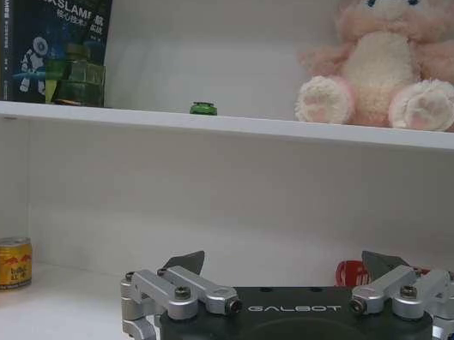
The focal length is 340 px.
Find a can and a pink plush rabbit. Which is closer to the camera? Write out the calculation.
Can: pixel (12, 252), depth: about 62.5 cm
Pink plush rabbit: pixel (391, 74), depth: about 46.3 cm
Compare the depths: 46.3 < 62.5
Closer: pink plush rabbit
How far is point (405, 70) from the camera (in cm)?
46.8
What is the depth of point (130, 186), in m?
0.714
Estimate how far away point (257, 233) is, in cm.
66.6
